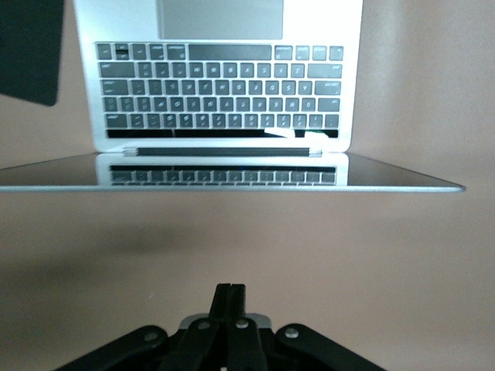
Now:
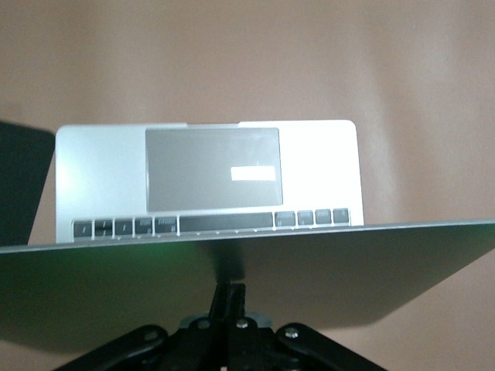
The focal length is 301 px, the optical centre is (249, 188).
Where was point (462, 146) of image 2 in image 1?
out of view
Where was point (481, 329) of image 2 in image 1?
[442, 166]
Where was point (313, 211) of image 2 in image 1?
[310, 47]
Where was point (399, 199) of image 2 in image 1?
[397, 42]
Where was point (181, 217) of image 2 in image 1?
[189, 45]
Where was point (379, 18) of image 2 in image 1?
out of view
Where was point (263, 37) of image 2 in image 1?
out of view
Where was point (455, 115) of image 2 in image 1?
out of view
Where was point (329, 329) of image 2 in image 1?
hidden
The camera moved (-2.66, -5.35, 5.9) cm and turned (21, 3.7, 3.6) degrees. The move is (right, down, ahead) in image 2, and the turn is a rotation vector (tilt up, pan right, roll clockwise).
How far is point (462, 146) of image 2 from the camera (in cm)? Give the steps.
Same point in image 1: out of view, so can't triangulate
Estimated depth ≈ 33.6 cm
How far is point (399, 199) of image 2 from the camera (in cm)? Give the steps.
Same point in image 1: (397, 42)
Lens distortion: small
Corrected for the turn = (397, 42) rotated by (-21, -3.7, -3.6) degrees = (355, 157)
Disparity in x = 355 - 399 = -44 px
Pixels from centre = 355 - 249 = 106 px
Depth = (focal length × move right - pixels from centre × move ahead) / disparity = (301 × (-2.66) - 106 × 5.9) / (-44) = (-800.66 - 625.4) / (-44) = -1426.06 / (-44) = 32.4 cm
